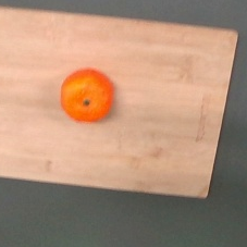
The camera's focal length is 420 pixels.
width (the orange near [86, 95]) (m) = 0.066
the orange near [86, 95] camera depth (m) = 0.511
